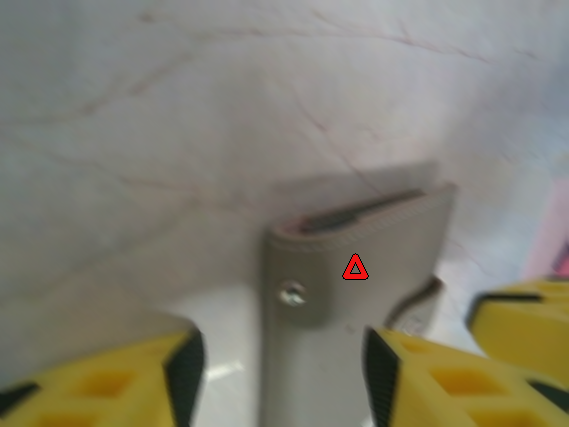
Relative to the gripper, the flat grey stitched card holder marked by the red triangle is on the right.
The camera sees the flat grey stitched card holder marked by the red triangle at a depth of 9.7 centimeters.
